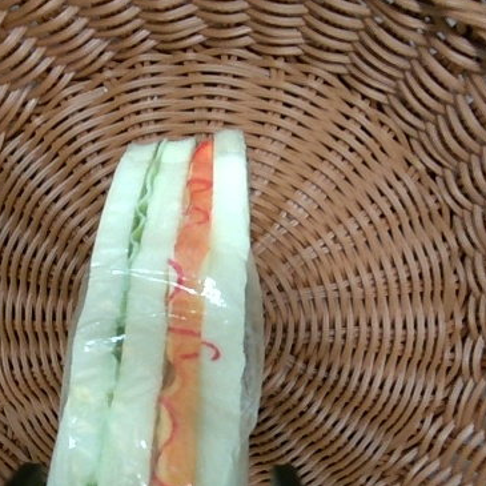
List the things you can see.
A wrapped sandwich, a woven basket, dark gripper tips
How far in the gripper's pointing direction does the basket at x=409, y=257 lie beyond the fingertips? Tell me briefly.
Something like 5.7cm.
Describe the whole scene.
A sandwich in clear plastic wrap is seen against the inside of a brown woven basket. It has pale bread with a green layer and an orange-red layer between the slices. Two dark tips, likely the gripper's, show at the bottom edge.
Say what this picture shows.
The picture shows a plastic-wrapped sandwich with green and orange-red layers in a brown wicker basket.
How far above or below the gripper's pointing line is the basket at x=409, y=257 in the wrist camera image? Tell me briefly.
Estimate: 6.9cm up.
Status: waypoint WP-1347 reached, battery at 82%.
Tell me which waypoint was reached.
WP-1347
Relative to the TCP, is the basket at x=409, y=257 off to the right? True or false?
true
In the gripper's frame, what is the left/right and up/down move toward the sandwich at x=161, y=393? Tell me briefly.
0.2cm to the right and 3.6cm up in the gripper's frame.
